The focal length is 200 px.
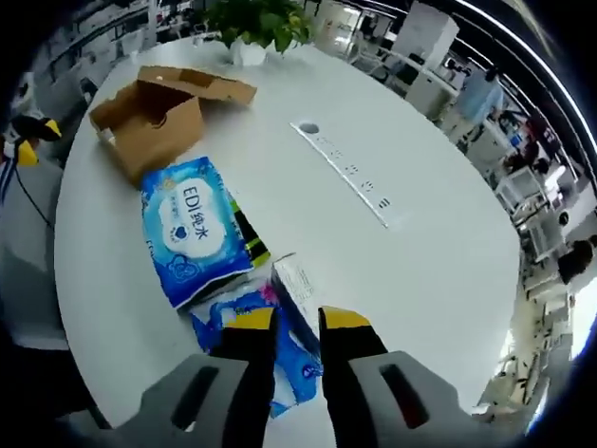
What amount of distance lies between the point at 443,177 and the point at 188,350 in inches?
24.22

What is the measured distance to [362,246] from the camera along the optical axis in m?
0.272

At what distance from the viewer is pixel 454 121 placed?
1.562m

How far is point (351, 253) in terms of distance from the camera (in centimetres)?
26.3

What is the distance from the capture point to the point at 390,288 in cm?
24.8

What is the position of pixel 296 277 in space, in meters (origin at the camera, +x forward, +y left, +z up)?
(0.173, 0.002, -0.048)

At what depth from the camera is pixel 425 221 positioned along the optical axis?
31.9 centimetres

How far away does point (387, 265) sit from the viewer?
0.867ft

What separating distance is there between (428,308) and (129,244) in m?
0.450

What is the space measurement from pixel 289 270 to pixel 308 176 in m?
0.185

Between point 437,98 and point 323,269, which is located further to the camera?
point 437,98

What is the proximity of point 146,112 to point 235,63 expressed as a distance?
370 mm

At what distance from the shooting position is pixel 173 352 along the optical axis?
0.163 metres

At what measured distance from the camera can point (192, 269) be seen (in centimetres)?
18.1

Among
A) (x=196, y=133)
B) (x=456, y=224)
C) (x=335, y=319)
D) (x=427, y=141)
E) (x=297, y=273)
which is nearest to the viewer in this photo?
(x=335, y=319)

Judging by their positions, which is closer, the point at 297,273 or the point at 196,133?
the point at 297,273

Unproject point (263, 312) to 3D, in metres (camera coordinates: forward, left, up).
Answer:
(0.097, 0.018, -0.047)

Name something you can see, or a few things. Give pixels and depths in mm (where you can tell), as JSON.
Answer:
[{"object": "blue wipes pack", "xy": [193, 229], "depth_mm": 200}, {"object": "potted plant", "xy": [259, 20]}, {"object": "small white carton", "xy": [295, 279], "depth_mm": 172}, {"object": "long socket strip", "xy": [349, 172], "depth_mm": 337}]
